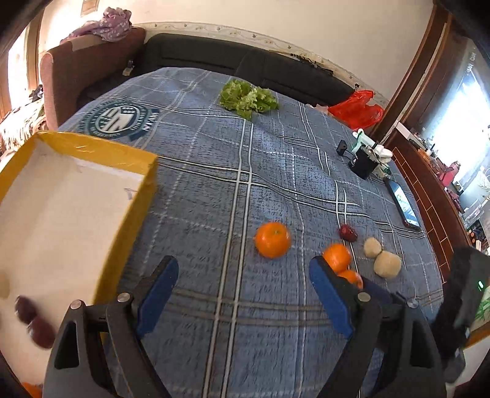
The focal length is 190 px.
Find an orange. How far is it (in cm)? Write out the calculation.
Location: (273, 239)
Endpoints: (254, 240), (290, 240)
Apparent size = 290 - 254 = 36 px
True size: about 3.4 cm
Depth = focal length * true size / apparent size = 190 * 3.4 / 36 = 17.9 cm
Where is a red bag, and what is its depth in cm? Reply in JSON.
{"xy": [354, 111], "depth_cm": 88.5}
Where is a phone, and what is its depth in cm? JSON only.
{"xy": [397, 191], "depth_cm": 36.2}
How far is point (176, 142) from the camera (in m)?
0.244
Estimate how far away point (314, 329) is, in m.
0.146
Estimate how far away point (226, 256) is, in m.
0.172
